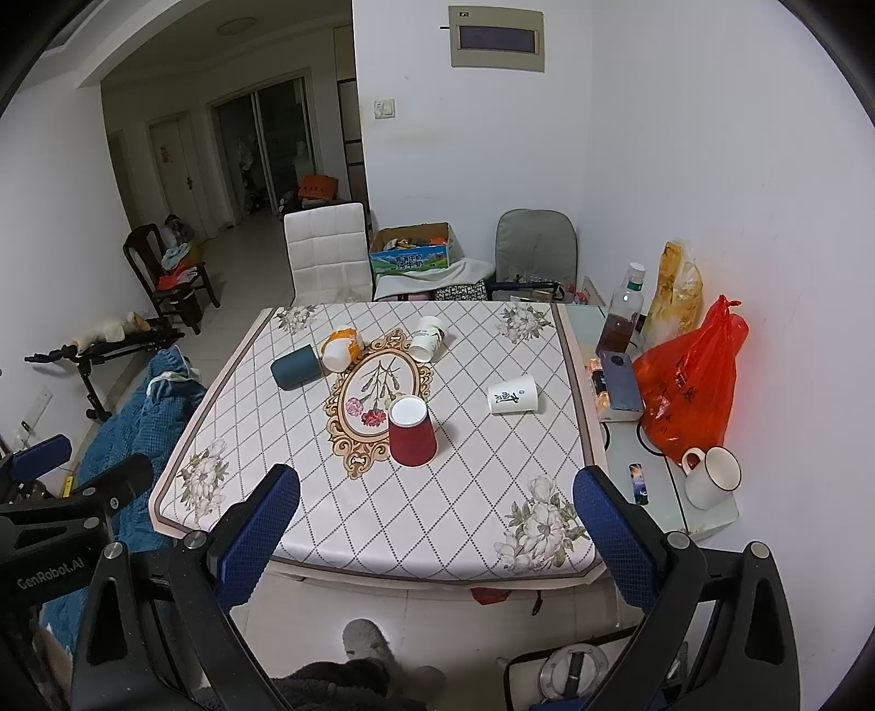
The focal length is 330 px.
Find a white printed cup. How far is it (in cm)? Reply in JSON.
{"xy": [513, 394], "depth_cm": 57.1}
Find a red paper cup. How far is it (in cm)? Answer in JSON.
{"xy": [412, 432], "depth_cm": 48.0}
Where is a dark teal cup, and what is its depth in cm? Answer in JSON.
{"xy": [295, 367], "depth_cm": 64.9}
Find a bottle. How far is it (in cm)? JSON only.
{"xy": [621, 316], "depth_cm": 62.2}
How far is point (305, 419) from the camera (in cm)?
61.4
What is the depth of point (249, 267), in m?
2.765
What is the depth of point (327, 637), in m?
0.789
